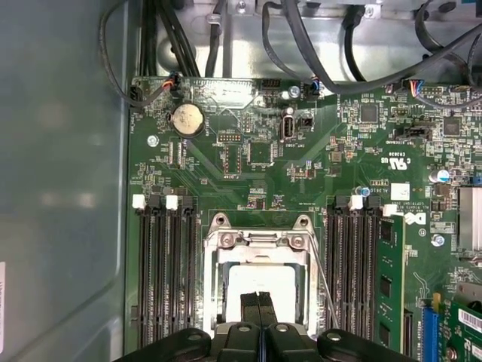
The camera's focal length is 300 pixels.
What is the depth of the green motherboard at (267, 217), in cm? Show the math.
Real size ≈ 22.4 cm
Endpoints: (127, 214), (458, 222)
Size in pixels = √((458 − 127)² + (222 − 214)²) = 331 px
Distance = focal length × real size / size in pixels = 300 × 22.4 / 331 = 20.3 cm
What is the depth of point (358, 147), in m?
0.203
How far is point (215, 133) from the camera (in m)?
0.201
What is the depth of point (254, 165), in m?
0.201
